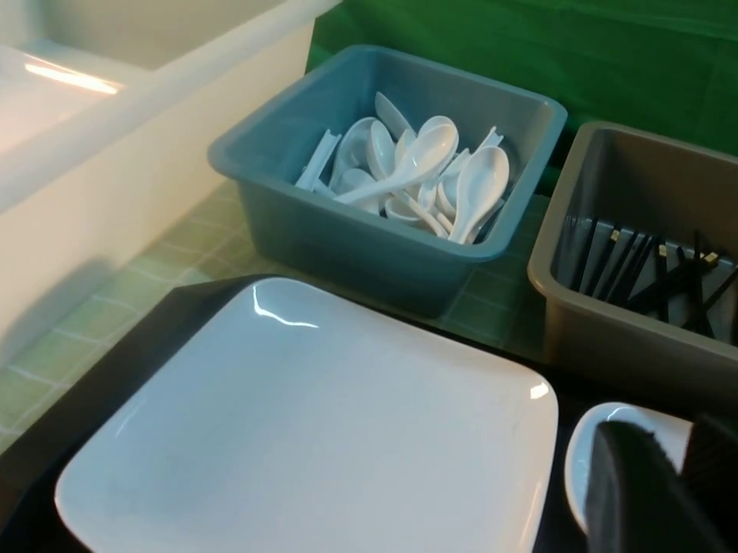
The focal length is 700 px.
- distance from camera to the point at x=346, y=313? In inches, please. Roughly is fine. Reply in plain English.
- Measured from the camera, the point at x=346, y=313 is 19 inches away.
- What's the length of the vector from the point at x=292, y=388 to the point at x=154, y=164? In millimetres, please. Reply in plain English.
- The direct distance between the point at x=292, y=388 and the point at x=154, y=164 works out to 189 millimetres.
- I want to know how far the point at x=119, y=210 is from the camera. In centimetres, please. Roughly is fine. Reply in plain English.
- From the viewpoint of this photo, the point at x=119, y=210 is 49 centimetres away.
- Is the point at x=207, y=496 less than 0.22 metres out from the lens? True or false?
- false
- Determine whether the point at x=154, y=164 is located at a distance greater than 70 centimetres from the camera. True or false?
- false
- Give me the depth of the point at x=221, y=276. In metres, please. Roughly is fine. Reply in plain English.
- Seen from the camera, the point at x=221, y=276 lies at a depth of 0.54 metres.
